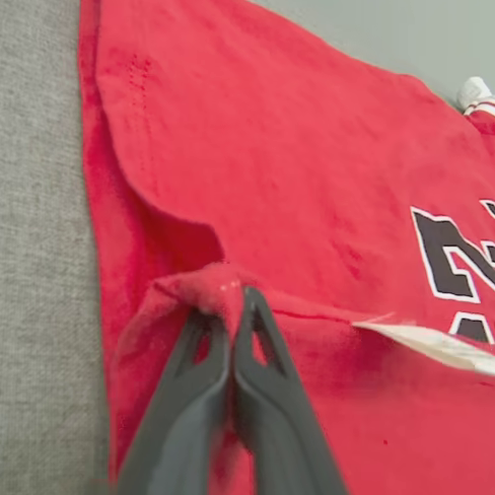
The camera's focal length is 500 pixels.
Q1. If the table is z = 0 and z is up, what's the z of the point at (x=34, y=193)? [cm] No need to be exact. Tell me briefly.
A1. Relative to the table, the height of the point at (x=34, y=193) is 0 centimetres.

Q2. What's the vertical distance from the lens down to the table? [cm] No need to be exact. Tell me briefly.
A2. The camera is 10 centimetres above the table.

